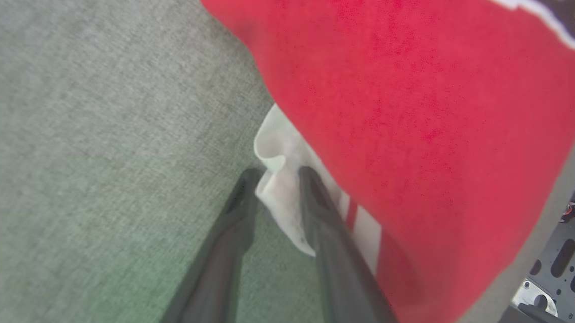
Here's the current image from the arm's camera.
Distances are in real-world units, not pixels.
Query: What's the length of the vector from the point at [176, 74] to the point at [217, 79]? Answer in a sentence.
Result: The distance separating the point at [176, 74] and the point at [217, 79] is roughly 15 millimeters.
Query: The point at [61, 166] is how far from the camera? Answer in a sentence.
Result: The z-distance from the camera to the point at [61, 166] is 85 millimeters.
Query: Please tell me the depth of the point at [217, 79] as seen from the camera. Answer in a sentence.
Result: Measured from the camera, the point at [217, 79] is 89 millimeters away.
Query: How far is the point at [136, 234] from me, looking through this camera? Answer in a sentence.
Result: The scene depth at the point at [136, 234] is 88 millimeters.
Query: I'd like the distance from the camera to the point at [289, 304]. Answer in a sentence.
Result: The point at [289, 304] is at a depth of 98 millimeters.
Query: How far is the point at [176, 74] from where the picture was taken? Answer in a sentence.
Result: The point at [176, 74] lies at roughly 87 millimeters from the camera.
